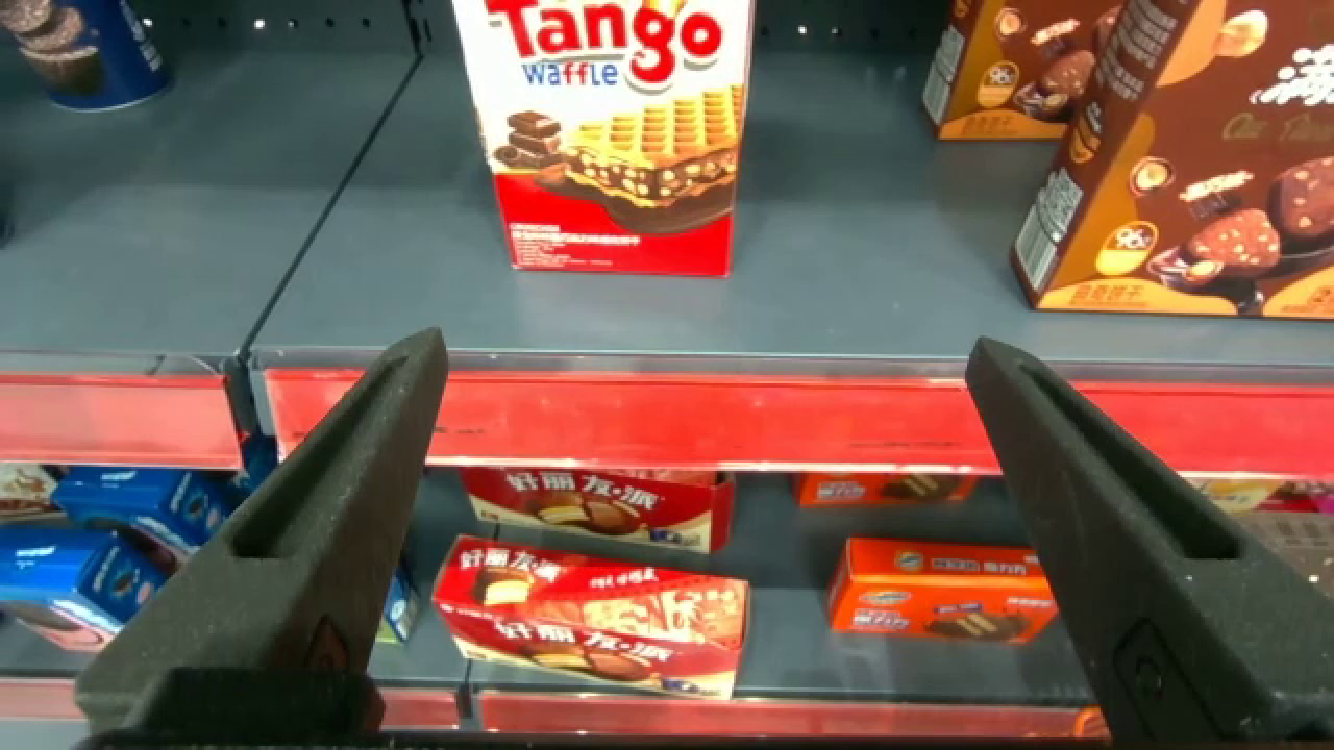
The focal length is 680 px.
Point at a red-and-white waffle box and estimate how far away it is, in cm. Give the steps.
Pixel: (663, 509)
Opposite edges: (473, 507), (731, 512)
Size in pixels = sqrt((731 - 473)^2 + (512 - 507)^2) = 258 px
Real size: about 26.7 cm
Depth = focal length * real size / size in pixels = 680 * 26.7 / 258 = 70.4 cm
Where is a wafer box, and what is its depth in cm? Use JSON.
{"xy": [966, 592], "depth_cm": 59.1}
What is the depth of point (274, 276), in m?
0.323
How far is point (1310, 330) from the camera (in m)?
0.292
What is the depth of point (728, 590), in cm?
55.2
